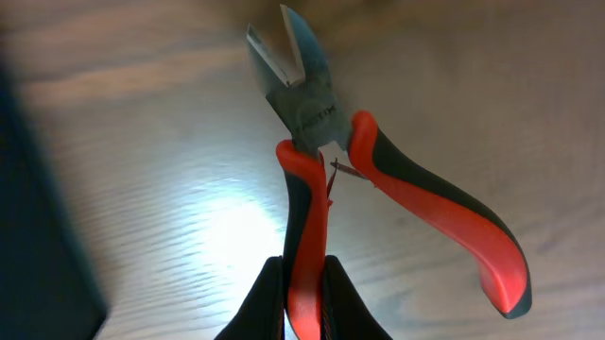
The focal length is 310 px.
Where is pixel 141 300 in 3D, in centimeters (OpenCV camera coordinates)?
(-11.1, 9.3, 21.3)

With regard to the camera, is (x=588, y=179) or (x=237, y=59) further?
(x=588, y=179)

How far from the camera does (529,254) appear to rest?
0.229 meters

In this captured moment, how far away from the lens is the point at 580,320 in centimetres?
25.7

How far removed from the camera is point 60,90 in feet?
0.538

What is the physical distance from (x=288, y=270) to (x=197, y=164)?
0.123m

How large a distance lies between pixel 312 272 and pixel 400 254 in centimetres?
15.7

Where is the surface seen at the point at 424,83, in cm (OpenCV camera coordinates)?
(7.4, -5.0, 18.0)

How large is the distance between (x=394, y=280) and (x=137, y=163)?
192 millimetres

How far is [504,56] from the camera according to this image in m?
0.178

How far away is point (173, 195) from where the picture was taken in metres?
0.189

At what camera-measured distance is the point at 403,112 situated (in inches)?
7.26

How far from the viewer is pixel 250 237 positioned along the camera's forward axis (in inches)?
8.01

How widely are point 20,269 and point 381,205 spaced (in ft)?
0.662

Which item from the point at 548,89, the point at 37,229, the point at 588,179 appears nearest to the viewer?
the point at 37,229

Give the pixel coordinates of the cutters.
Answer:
(312,117)

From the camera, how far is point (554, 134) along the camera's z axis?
0.649 feet

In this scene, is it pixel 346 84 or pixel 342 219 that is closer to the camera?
pixel 346 84
